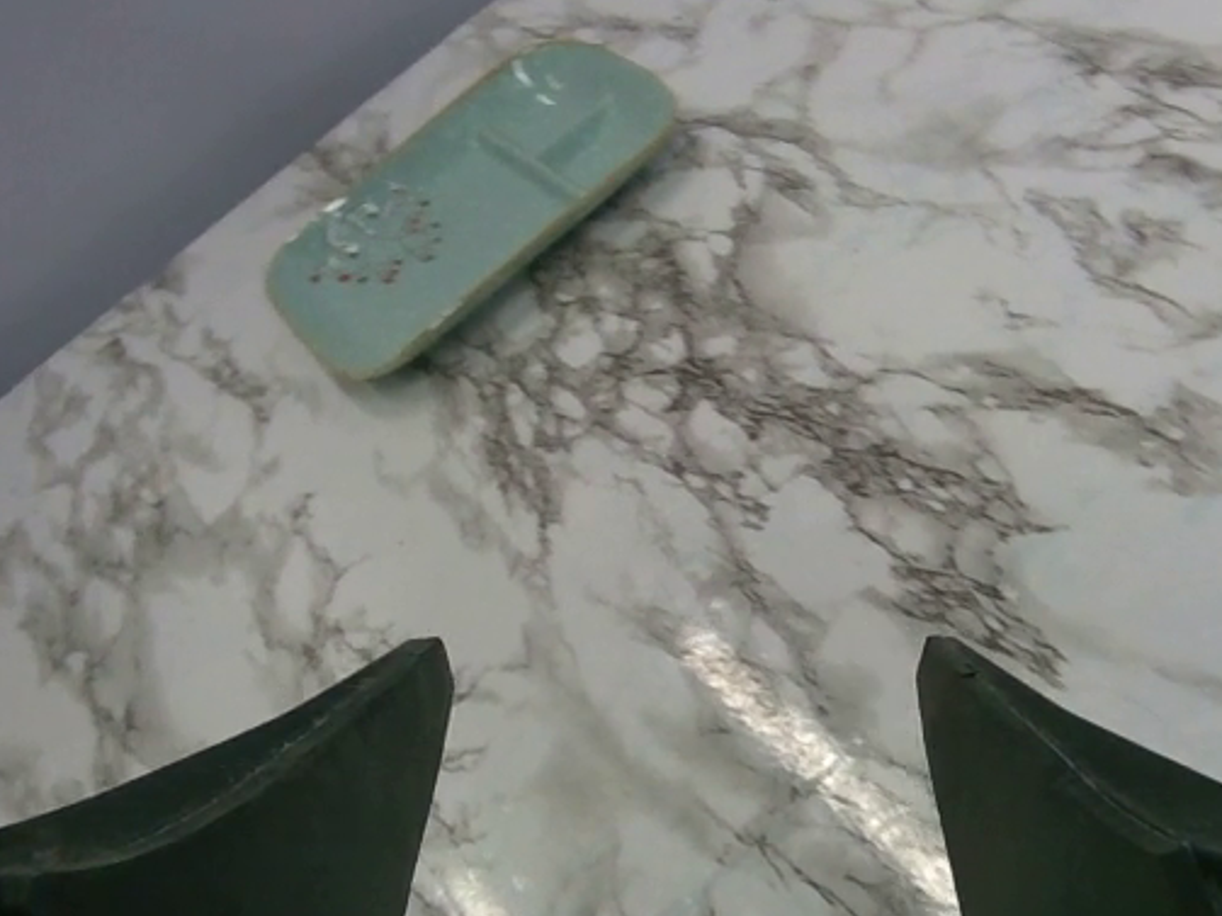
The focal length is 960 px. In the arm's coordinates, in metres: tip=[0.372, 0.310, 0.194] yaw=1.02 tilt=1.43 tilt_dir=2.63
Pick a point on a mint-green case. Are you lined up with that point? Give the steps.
Mint-green case: pixel (525, 154)
Where the gripper would land if lowered straight down: (852, 893)
Gap right in the image ≈ -0.137 m
Gap up in the image ≈ 0.374 m
Image right, in the arm's axes = (cos(yaw), sin(yaw)) = (cos(1.02), sin(1.02)) = (0.523, 0.852)
Image up, in the arm's axes = (-sin(yaw), cos(yaw)) = (-0.852, 0.523)
Move = gap right × image right + gap up × image up = -0.137 × (0.523, 0.852) + 0.374 × (-0.852, 0.523) = (-0.390, 0.079) m
New position = tip + move = (0.372, 0.310) + (-0.390, 0.079) = (-0.018, 0.389) m
Length of the move = √((-0.390)² + 0.079²) = 0.398 m
Lined up (within 0.02 m)? 0.398 ≥ 0.02, so no
